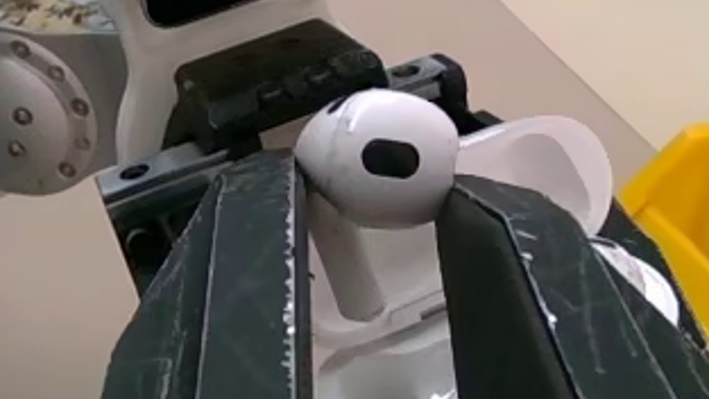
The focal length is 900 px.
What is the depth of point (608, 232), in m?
0.132
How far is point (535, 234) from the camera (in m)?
0.077
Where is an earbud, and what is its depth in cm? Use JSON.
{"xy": [381, 150], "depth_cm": 9.7}
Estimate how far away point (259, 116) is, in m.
0.168
